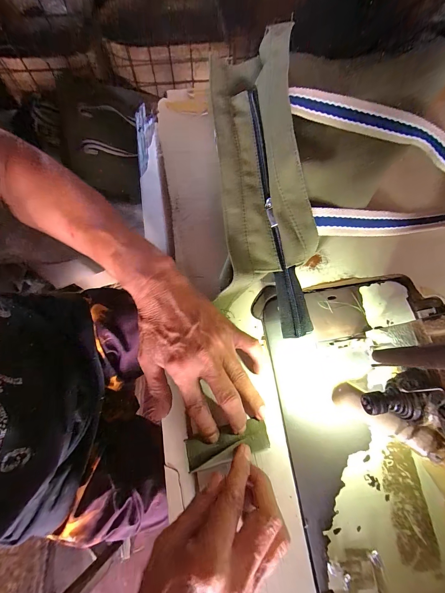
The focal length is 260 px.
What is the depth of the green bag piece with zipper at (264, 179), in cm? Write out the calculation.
Opposite edges: (276, 24), (283, 337)
Physical span ≈ 34.8 cm
Apparent span = sqrt((283 - 276)^2 + (337 - 24)^2) = 313 px
Depth = focal length * physical span / apparent span = 260 * 34.8 / 313 = 28.9 cm
